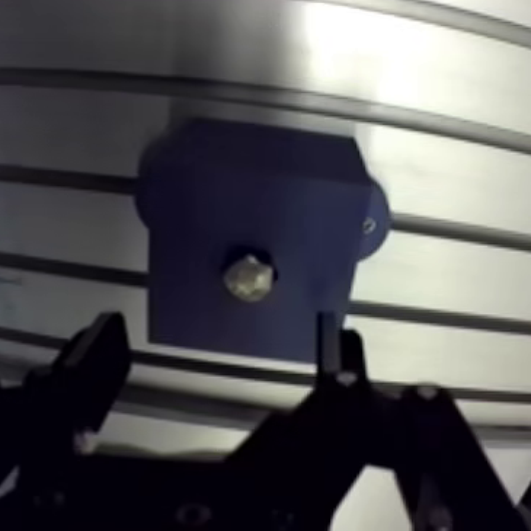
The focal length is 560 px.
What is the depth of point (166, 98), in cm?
23.5
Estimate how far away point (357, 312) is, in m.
0.29
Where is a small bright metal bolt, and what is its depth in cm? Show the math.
Pixel: (248, 277)
Opposite edges: (229, 267), (269, 291)
Size in the image = sqrt((269 - 229)^2 + (291 - 267)^2) = 47 px
Physical size ≈ 1.6 cm
Depth = focal length * physical size / size in the image = 560 * 1.6 / 47 = 19.1 cm
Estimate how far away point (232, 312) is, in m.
0.20
